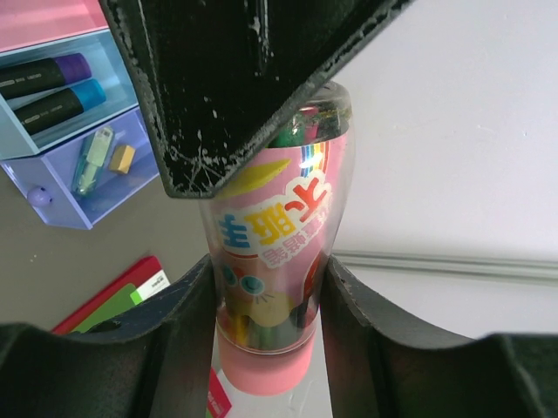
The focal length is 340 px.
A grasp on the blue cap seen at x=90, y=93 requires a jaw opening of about 0.028 metres.
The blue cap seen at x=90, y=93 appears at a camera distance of 0.366 metres.
